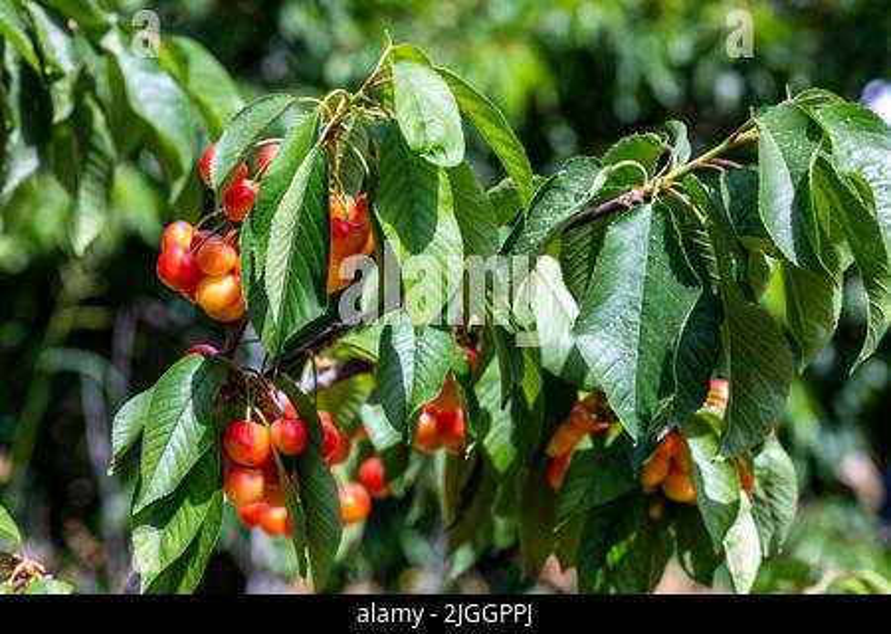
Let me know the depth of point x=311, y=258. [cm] It's 102.9 cm away.
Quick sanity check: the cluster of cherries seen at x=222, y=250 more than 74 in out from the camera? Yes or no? no
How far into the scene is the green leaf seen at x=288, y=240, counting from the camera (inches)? Roughly 40.1 in from the viewpoint.
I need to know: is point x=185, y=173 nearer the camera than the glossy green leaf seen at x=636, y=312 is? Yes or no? no
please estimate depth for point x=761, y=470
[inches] Its depth is about 50.9 in.
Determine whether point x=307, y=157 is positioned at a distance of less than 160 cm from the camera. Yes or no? yes
